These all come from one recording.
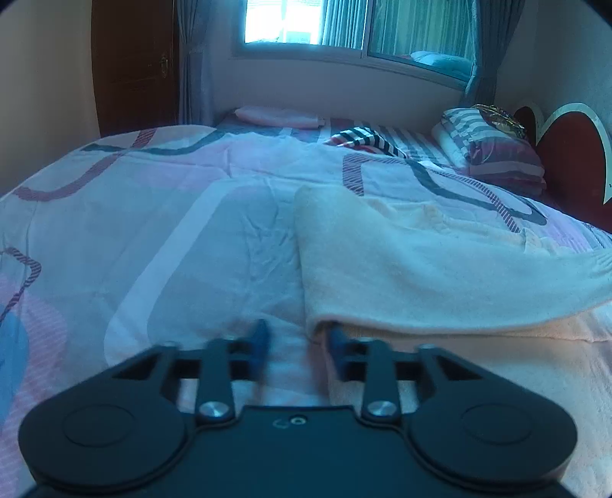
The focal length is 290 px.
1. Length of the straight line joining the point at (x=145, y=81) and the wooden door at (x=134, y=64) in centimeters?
18.8
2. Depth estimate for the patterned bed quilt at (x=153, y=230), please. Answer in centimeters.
22.3
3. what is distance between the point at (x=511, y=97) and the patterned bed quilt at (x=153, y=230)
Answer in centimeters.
225.8
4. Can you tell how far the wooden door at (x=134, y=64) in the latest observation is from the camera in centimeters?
147.7
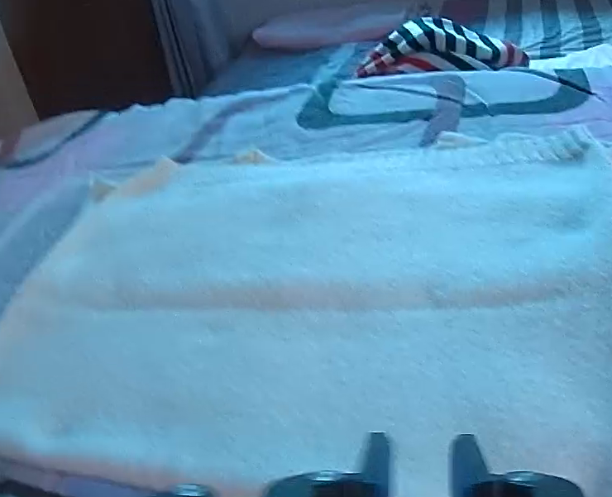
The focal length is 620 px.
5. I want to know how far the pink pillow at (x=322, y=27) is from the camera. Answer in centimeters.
179.8
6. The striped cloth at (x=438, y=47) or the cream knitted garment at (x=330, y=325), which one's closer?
cream knitted garment
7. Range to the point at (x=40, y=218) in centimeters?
53.8
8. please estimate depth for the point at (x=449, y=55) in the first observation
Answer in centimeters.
167.1
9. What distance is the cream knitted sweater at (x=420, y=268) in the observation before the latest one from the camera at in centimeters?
21.3
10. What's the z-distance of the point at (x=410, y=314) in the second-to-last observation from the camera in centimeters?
17.3
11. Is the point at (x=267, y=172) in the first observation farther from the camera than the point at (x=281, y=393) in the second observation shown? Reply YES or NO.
YES
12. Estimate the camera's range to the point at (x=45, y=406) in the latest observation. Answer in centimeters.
30.7
